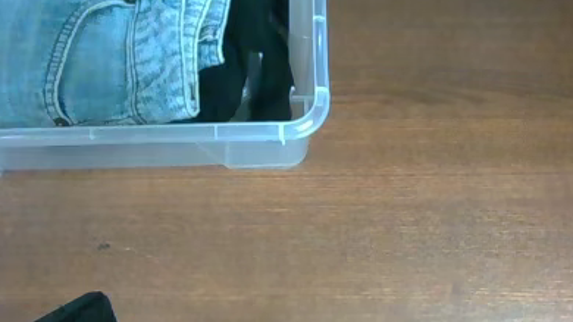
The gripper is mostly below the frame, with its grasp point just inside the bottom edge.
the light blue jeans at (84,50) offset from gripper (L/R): left: 19.3 cm
